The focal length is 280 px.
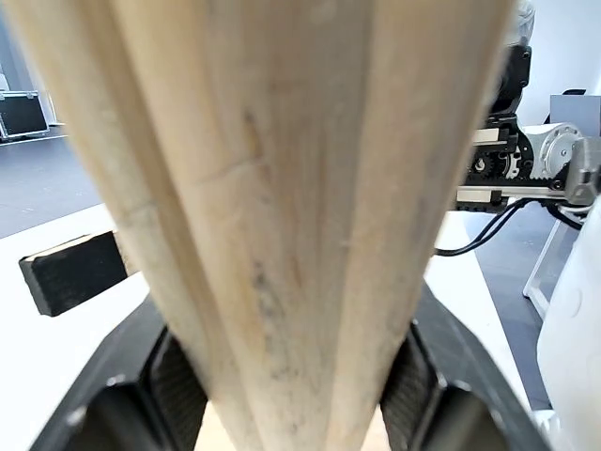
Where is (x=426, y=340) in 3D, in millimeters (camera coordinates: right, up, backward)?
(25, -20, -57)

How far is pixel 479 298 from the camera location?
352 millimetres

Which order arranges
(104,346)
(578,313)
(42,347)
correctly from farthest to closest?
(42,347), (578,313), (104,346)

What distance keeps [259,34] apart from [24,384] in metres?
0.325

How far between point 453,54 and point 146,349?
0.225 feet

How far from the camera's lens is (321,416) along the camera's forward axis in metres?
0.067

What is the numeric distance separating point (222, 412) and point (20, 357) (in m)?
0.296

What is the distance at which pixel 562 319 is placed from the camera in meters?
0.188

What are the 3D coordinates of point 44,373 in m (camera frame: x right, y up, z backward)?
(-0.215, -0.111, -0.236)

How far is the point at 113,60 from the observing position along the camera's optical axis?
30 millimetres

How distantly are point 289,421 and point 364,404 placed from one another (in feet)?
0.060

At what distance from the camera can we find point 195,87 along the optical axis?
0.102 ft

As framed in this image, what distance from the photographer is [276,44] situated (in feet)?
0.097

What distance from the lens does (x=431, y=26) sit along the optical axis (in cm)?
3.0

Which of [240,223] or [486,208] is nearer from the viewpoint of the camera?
[240,223]

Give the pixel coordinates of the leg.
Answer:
[283, 207]

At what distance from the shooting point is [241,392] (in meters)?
0.064

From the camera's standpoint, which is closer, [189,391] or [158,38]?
[158,38]
